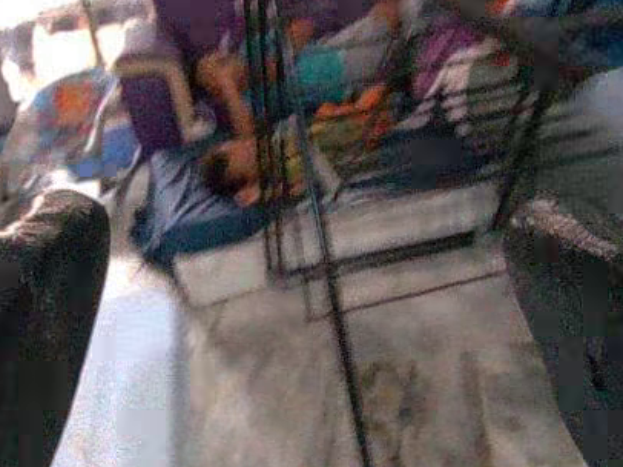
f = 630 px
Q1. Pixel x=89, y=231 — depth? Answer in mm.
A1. 89 mm

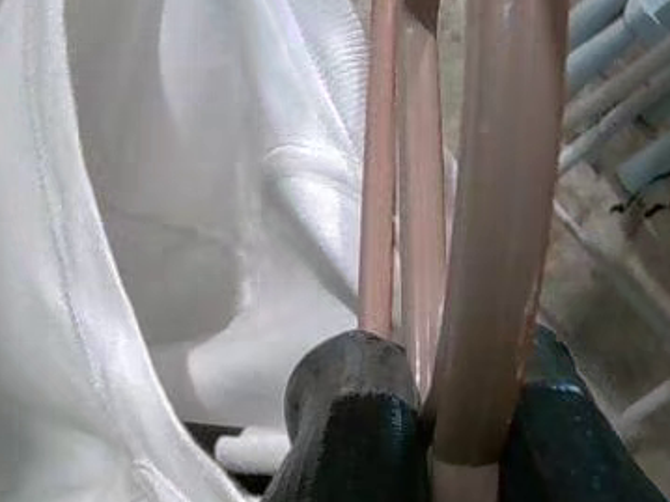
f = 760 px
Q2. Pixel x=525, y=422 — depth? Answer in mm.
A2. 67 mm

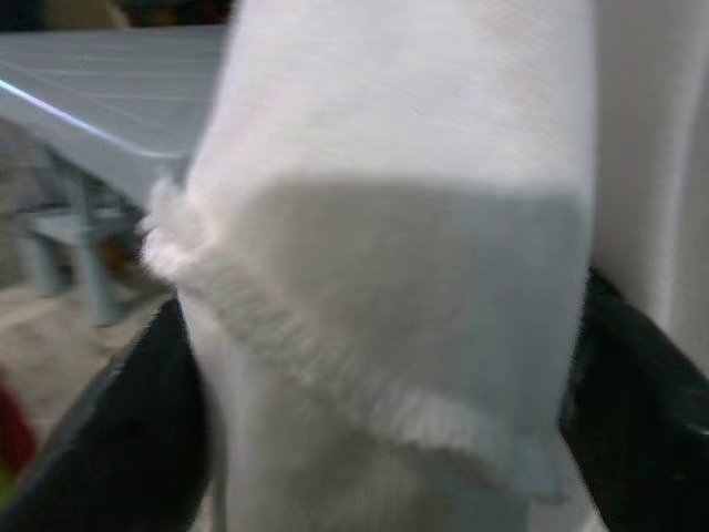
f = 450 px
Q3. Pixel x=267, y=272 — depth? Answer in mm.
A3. 59 mm

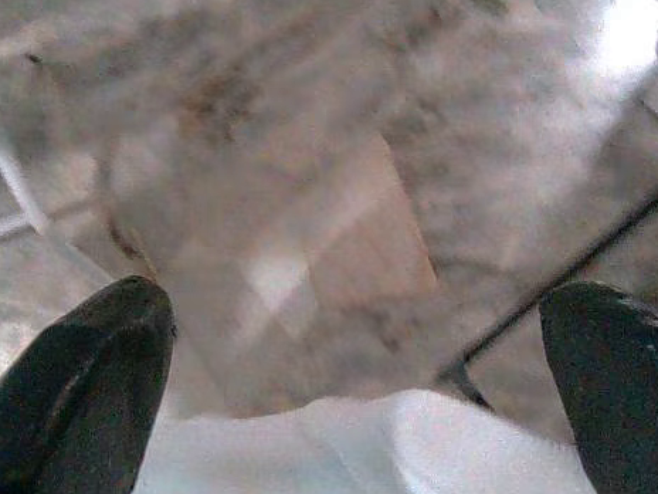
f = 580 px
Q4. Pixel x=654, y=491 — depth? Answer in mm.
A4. 71 mm

